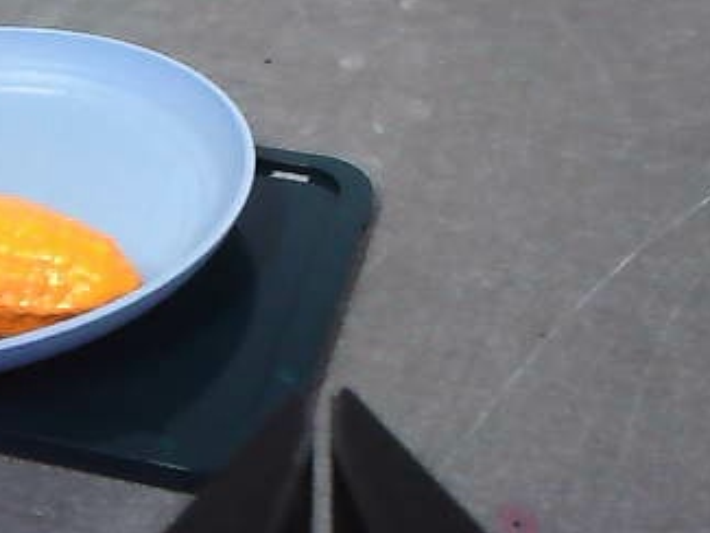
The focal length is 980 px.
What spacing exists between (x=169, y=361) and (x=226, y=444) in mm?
38

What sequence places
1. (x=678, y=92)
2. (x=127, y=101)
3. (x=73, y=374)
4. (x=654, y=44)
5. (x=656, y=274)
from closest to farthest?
(x=73, y=374)
(x=656, y=274)
(x=127, y=101)
(x=678, y=92)
(x=654, y=44)

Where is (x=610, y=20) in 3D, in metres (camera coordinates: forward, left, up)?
(0.520, -0.136, 0.131)

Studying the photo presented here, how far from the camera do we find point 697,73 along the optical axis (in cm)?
47.5

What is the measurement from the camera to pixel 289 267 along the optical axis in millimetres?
334

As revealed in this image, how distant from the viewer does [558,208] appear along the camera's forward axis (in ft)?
1.232

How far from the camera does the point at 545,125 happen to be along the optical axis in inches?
16.77

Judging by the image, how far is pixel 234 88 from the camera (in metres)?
0.437

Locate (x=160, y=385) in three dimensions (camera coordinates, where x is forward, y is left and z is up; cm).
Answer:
(28.5, 5.6, -3.4)

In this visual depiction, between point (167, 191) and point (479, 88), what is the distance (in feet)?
0.562

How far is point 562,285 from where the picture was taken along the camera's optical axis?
339 millimetres

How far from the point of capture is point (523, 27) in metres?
0.507

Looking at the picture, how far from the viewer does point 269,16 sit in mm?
498

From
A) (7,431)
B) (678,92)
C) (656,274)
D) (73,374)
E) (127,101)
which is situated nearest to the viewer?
(7,431)

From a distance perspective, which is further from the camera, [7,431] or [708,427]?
[708,427]

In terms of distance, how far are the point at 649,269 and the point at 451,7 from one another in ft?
0.743

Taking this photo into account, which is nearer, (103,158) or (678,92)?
(103,158)

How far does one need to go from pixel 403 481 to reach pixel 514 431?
19.5cm

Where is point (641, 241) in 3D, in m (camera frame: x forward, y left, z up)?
(0.362, -0.103, 0.009)

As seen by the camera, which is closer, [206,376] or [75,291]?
[75,291]

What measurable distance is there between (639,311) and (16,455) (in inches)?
7.81

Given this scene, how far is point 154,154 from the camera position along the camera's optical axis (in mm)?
362
